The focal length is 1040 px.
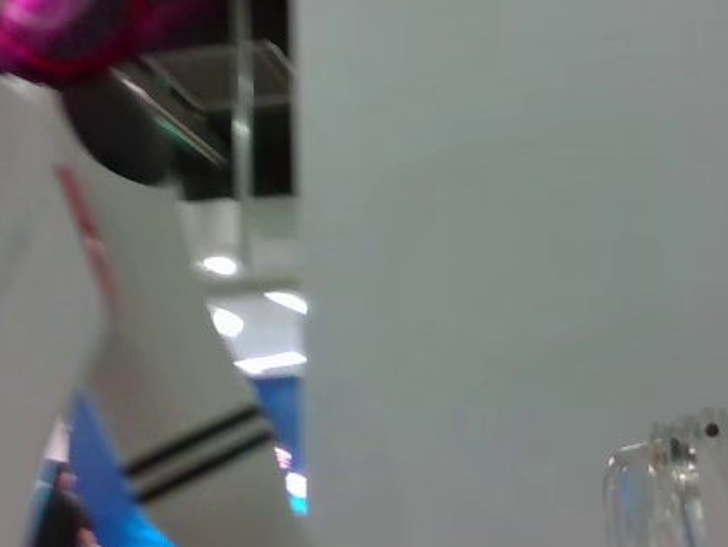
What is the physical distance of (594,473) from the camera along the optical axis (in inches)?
29.88

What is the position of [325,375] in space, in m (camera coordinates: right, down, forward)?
(-0.031, 0.081, 0.838)

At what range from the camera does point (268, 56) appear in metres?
5.265

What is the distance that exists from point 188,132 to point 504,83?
5.125 metres

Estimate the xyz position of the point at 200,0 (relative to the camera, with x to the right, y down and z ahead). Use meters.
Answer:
(-0.761, -1.283, 5.013)

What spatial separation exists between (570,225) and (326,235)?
19.9cm

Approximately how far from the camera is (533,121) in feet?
2.677

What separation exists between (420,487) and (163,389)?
377 mm

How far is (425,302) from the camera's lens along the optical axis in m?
0.820

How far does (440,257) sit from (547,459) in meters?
0.177

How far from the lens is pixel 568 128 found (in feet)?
2.646

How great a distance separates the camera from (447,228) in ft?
2.705

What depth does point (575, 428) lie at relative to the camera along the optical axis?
2.521 feet

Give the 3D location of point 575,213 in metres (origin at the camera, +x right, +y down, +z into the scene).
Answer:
(0.162, -0.047, 0.793)

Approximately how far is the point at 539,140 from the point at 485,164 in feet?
0.152

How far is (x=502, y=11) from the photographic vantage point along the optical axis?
0.841 m

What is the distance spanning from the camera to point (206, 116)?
5876 mm

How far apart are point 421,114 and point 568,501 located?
32.6cm
